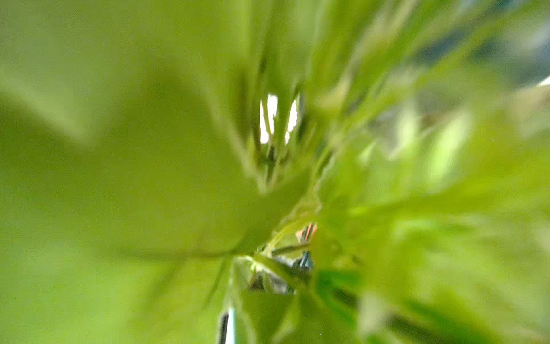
Question: Estimate, in the real 3D scene, the distance from the spot at pixel (210, 310) to the spot at pixel (240, 295). Use m. Answer in JSON.
Answer: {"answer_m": 0.011}

Question: Using depth, how far is the spot at pixel (212, 305) from the spot at pixel (236, 270) (m)? Answer in JSON.
Answer: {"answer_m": 0.016}

Question: What distance separates the spot at pixel (210, 310) from the camera (m)? Answer in JSON.
Answer: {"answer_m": 0.066}

Question: The spot at pixel (240, 295) — depth (m)? Answer in JSON.
Answer: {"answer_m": 0.069}

Question: What's the camera depth reading for the spot at pixel (236, 270) (m)? Answer in JSON.
Answer: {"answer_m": 0.082}

Question: How far does the spot at pixel (206, 287) lie from the point of view of this shot (m)? Answer in JSON.
Answer: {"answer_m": 0.083}

